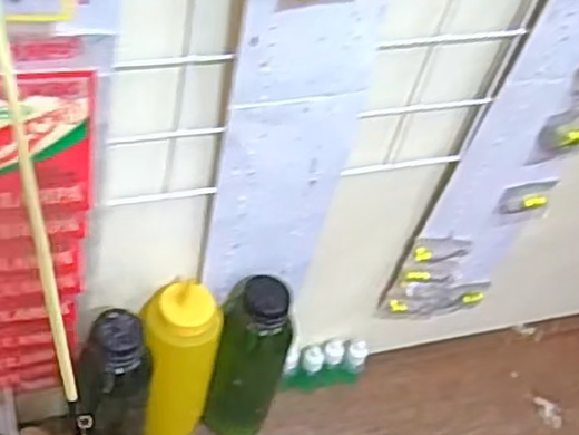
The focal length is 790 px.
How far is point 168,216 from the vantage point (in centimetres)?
58.0

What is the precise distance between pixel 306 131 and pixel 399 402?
37.2 centimetres

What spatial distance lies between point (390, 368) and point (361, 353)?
0.168ft

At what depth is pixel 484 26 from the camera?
0.554 meters

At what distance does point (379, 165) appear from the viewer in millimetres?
630

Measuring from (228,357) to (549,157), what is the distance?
29.8 centimetres

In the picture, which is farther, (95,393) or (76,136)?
(95,393)

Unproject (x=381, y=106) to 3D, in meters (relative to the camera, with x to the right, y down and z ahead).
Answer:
(0.063, -0.079, 0.575)

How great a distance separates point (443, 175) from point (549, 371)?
1.088ft

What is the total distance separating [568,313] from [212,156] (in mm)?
560

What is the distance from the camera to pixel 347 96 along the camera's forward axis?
1.730 ft

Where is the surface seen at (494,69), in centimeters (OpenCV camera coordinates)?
(14.1, -10.4, 57.6)

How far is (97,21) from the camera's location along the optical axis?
16.24 inches

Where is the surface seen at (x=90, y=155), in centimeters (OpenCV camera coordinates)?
(-12.0, -3.8, 46.5)

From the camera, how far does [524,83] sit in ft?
1.902

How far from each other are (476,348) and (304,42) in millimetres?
515

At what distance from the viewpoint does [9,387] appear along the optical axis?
618 millimetres

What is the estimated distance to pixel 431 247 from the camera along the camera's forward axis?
714 millimetres

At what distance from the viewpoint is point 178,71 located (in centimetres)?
48.2
